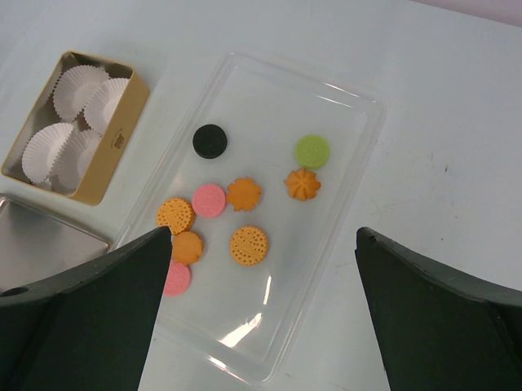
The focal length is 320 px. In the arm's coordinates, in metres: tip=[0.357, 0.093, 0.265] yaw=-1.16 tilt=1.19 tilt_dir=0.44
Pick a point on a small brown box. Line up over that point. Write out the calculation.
Small brown box: at (91, 189)
Where the gripper would land: (280, 272)
Offset right in the image ≈ -0.236 m
Offset up in the image ≈ 0.102 m
Image right, in the arm's axes = (cos(yaw), sin(yaw)) = (cos(-1.16), sin(-1.16)) = (0.399, -0.917)
Image up, in the arm's axes = (-sin(yaw), cos(yaw)) = (0.917, 0.399)
Move = offset right × image right + offset up × image up = -0.236 × (0.399, -0.917) + 0.102 × (0.917, 0.399) = (-0.001, 0.257) m
Goal = tip + move = (0.357, 0.093) + (-0.001, 0.257) = (0.356, 0.350) m
Distance to move = √((-0.001)² + 0.257²) = 0.257 m
Lined up before the move (within 0.02 m)? 0.257 ≥ 0.02, so no
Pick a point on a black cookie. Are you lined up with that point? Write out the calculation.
Black cookie: at (209, 142)
Where the gripper would land: (280, 272)
Offset right in the image ≈ -0.091 m
Offset up in the image ≈ 0.168 m
Image right, in the arm's axes = (cos(yaw), sin(yaw)) = (cos(-1.16), sin(-1.16)) = (0.399, -0.917)
Image up, in the arm's axes = (-sin(yaw), cos(yaw)) = (0.917, 0.399)
Move = offset right × image right + offset up × image up = -0.091 × (0.399, -0.917) + 0.168 × (0.917, 0.399) = (0.118, 0.150) m
Goal = tip + move = (0.357, 0.093) + (0.118, 0.150) = (0.475, 0.243) m
Distance to move = √(0.118² + 0.150²) = 0.191 m
Lined up (within 0.02 m)? 0.191 ≥ 0.02, so no
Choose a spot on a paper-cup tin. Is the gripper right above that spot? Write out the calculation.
Paper-cup tin: at (78, 83)
Where the gripper would land: (280, 272)
Offset right in the image ≈ -0.283 m
Offset up in the image ≈ 0.263 m
Image right, in the arm's axes = (cos(yaw), sin(yaw)) = (cos(-1.16), sin(-1.16)) = (0.399, -0.917)
Image up, in the arm's axes = (-sin(yaw), cos(yaw)) = (0.917, 0.399)
Move = offset right × image right + offset up × image up = -0.283 × (0.399, -0.917) + 0.263 × (0.917, 0.399) = (0.128, 0.364) m
Goal = tip + move = (0.357, 0.093) + (0.128, 0.364) = (0.485, 0.457) m
Distance to move = √(0.128² + 0.364²) = 0.386 m
Lined up (within 0.02 m)? 0.386 ≥ 0.02, so no
